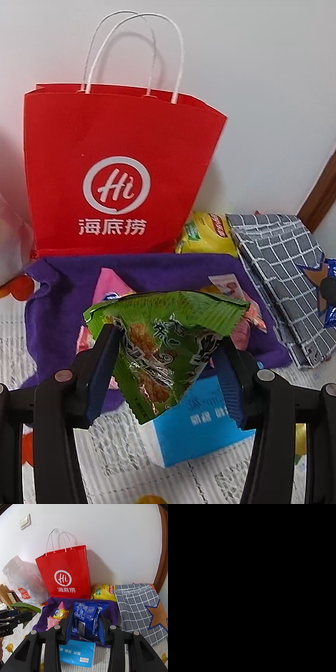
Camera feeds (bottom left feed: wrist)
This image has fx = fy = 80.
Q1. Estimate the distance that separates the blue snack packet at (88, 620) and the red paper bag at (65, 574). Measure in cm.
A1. 26.7cm

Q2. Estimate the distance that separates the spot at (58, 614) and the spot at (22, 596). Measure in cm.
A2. 29.9cm

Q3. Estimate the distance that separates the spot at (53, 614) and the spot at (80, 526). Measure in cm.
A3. 44.8cm

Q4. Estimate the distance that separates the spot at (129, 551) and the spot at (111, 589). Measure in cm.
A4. 22.7cm

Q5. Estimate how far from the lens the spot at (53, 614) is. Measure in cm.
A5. 36.7cm

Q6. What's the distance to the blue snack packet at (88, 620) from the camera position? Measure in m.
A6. 0.094m

